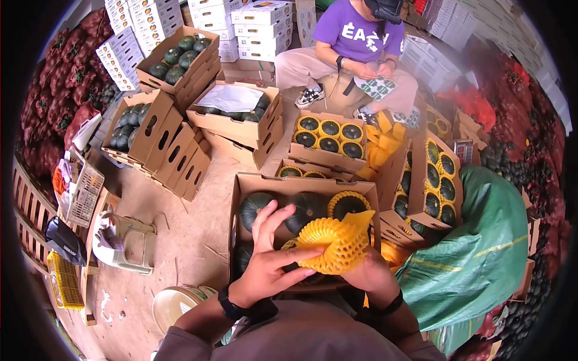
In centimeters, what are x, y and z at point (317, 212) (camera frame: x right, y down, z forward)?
(5.3, 8.5, 43.7)

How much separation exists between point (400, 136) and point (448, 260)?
73.3 centimetres

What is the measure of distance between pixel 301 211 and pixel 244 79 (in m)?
1.183

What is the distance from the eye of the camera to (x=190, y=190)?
794 millimetres

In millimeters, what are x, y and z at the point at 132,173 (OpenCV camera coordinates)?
(-977, -26, 795)

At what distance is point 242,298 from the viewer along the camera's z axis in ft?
0.740

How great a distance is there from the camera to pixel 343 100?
1050 mm

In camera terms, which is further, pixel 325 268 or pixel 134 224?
pixel 134 224

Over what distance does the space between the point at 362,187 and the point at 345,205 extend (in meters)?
0.065

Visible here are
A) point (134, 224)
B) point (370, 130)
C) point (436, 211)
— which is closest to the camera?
point (436, 211)

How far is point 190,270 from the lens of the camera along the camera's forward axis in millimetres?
673

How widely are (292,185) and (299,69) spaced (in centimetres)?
65.3

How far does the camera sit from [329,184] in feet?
1.446

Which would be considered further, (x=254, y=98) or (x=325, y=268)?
(x=254, y=98)

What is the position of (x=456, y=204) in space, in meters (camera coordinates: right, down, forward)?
(0.627, 0.107, 0.509)

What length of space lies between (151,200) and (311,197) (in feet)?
2.965

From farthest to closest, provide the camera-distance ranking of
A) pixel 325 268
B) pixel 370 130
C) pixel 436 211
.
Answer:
pixel 370 130, pixel 436 211, pixel 325 268

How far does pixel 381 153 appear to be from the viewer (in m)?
0.838

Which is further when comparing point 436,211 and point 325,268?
point 436,211

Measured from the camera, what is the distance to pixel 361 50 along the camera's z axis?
0.690 m

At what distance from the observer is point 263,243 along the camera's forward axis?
23.5 centimetres

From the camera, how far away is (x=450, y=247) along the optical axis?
402 millimetres

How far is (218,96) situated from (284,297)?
783 millimetres
